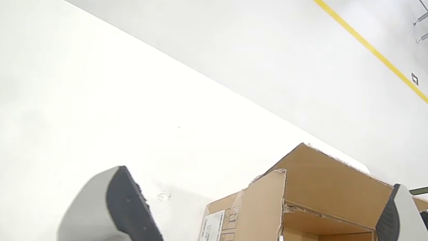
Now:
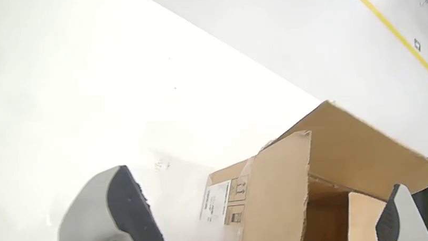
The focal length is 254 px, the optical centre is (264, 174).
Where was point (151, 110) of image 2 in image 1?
[156, 146]
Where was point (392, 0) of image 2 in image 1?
[389, 39]
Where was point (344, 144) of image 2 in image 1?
[324, 179]
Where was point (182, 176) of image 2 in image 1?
[181, 206]
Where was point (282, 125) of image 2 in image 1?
[277, 159]
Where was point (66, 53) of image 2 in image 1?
[85, 98]
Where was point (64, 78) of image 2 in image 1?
[82, 119]
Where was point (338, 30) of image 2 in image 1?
[337, 68]
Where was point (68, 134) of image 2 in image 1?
[83, 167]
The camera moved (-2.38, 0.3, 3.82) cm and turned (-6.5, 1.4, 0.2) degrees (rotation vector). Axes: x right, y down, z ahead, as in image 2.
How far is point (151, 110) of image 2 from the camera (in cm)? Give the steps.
Match in image 1: (156, 146)
Lens distortion: small
Without the rotation = (156, 146) rotated by (6.5, -1.4, -0.2) degrees = (146, 116)
Disparity in y = 116 − 110 = 6 px, too small to triangulate
Depth ≈ 41.0 cm
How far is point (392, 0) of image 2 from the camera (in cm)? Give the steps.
Match in image 1: (389, 39)
Lens distortion: too large to triangulate
Depth ≈ 238.3 cm
